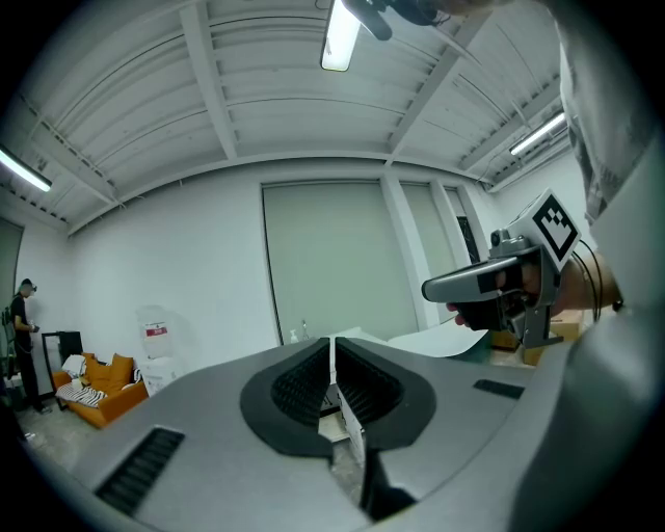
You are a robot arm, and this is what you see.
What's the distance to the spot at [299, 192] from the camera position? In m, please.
~1.77 m.
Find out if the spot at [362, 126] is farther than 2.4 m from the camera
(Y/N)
N.
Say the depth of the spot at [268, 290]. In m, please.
~1.36 m.
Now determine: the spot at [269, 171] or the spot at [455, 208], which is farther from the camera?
The spot at [455, 208].
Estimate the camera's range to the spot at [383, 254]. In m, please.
~1.85 m.
